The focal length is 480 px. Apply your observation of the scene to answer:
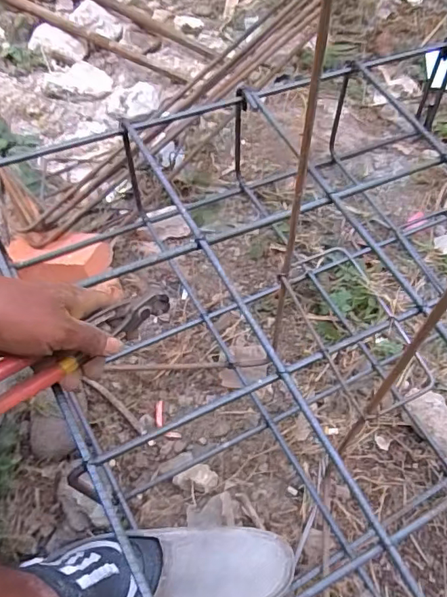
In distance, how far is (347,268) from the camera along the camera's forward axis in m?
0.765

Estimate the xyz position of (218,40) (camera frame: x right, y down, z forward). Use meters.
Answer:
(0.006, -0.539, 1.092)

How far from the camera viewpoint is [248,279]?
0.798 m

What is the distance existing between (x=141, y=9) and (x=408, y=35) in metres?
0.574

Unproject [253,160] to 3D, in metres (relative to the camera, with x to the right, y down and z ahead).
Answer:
(0.068, -0.245, 0.912)

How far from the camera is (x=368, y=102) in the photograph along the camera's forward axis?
38.61 inches

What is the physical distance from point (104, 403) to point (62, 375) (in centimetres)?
31.4

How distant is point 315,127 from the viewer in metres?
0.937

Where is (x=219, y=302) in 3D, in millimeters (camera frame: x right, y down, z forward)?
(4, 12, 752)

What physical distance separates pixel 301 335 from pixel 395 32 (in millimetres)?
746

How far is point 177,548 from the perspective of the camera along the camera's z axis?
477 mm

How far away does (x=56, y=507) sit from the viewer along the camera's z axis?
67.4 cm

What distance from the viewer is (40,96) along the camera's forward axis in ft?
3.393

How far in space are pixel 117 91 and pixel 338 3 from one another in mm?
503

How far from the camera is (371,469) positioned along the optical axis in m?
0.638

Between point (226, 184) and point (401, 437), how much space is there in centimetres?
51.5

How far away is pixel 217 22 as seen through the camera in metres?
1.120

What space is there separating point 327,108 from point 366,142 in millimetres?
109
